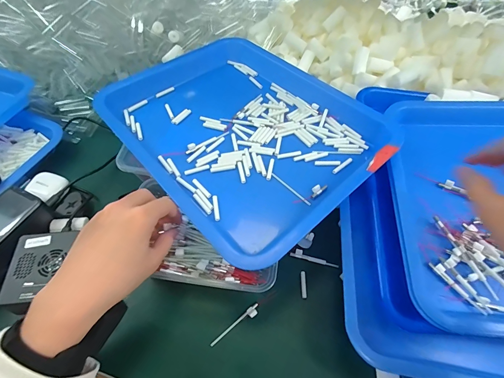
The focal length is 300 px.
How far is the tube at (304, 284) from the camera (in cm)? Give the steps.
Edges: (302, 270), (304, 299)
Real size ≈ 3.3 cm
Apparent size = sqrt((304 - 302)^2 + (299 - 270)^2) = 29 px
Depth = focal length * real size / apparent size = 300 * 3.3 / 29 = 34.1 cm
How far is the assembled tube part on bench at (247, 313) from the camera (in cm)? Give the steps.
Edges: (212, 347), (258, 303)
Real size ≈ 6.9 cm
Apparent size = sqrt((258 - 212)^2 + (347 - 303)^2) = 64 px
Depth = focal length * real size / apparent size = 300 * 6.9 / 64 = 32.3 cm
